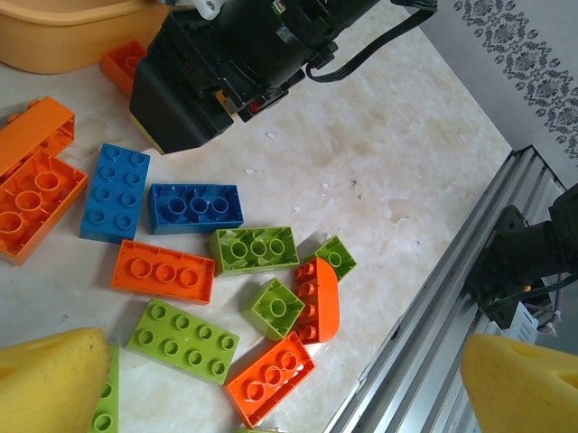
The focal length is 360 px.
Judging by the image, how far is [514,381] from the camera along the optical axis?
74mm

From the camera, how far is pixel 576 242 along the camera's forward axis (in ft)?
1.16

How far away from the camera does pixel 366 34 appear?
509mm

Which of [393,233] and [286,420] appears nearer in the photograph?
[286,420]

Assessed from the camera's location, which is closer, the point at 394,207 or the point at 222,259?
the point at 222,259

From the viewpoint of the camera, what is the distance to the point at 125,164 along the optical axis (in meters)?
0.24

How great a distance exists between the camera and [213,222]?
267 millimetres

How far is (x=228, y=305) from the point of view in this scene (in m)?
0.26

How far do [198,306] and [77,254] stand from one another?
0.279 ft

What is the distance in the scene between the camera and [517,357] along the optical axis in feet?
0.25

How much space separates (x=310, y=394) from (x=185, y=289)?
4.85 inches

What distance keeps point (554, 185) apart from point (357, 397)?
59.2 cm

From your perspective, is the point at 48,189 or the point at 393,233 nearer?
the point at 48,189

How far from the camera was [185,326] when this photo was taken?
8.71 inches

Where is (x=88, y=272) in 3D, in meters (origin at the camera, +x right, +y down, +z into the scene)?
(-0.123, 0.034, 0.224)

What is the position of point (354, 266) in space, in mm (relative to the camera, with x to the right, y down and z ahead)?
(67, 44, 334)

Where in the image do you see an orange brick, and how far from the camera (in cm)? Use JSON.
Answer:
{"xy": [271, 377], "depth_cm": 24.8}

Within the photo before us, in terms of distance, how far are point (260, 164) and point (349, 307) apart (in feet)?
0.49
